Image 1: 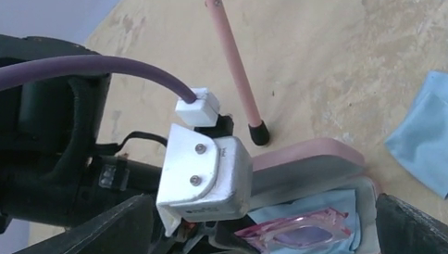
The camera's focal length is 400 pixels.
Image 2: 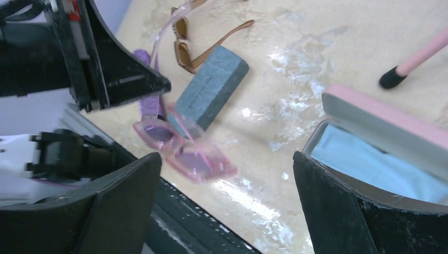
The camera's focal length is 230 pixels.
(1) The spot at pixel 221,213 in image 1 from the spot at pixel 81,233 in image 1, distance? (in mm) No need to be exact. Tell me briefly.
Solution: Roughly 121 millimetres in a straight line.
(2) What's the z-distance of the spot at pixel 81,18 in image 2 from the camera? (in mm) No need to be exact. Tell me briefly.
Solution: 184 millimetres, roughly.
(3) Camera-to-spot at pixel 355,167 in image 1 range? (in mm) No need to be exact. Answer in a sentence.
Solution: The spot at pixel 355,167 in image 1 sits about 313 millimetres away.
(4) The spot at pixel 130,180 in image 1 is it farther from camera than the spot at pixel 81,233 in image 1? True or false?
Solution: true
